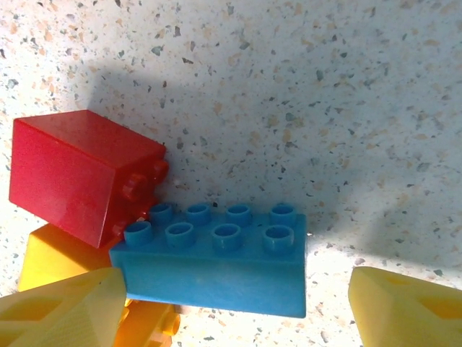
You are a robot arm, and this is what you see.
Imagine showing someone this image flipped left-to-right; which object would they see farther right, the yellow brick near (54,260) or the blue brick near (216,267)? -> The yellow brick
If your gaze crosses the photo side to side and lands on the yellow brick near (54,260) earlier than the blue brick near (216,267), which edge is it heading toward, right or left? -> Right
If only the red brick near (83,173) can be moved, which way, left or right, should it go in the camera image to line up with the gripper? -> Right
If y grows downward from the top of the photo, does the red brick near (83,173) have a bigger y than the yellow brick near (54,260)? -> No
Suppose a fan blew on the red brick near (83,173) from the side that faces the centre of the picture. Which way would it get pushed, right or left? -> Left
